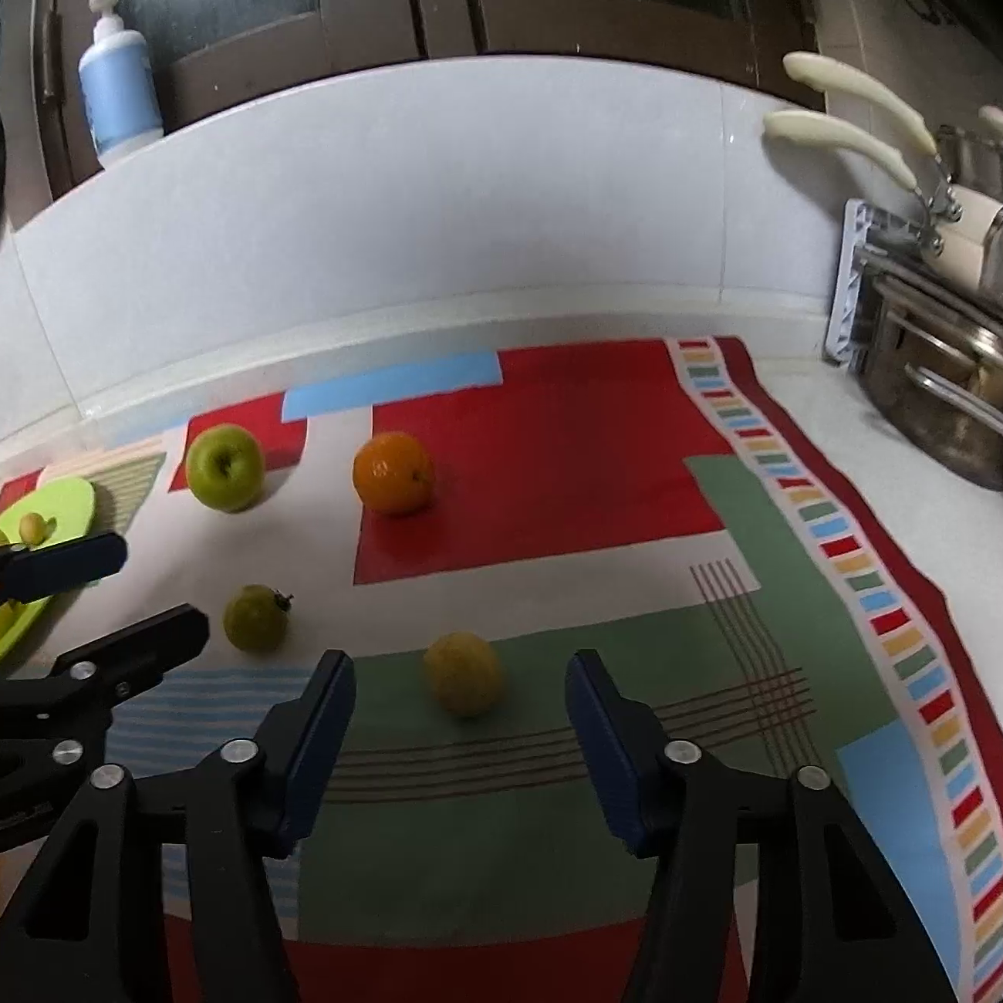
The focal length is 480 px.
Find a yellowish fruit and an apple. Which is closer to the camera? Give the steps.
Yellowish fruit: at (463, 673), depth ≈ 14.8 cm
Apple: at (224, 467), depth ≈ 24.0 cm
Compare the depths: 14.8 < 24.0
Closer to the camera: yellowish fruit
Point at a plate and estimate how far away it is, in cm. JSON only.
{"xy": [68, 498], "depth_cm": 28.4}
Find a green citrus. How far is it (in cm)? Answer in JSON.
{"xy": [254, 618], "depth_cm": 17.5}
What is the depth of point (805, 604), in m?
0.165
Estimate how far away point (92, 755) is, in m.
0.071
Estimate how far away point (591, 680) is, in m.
0.100
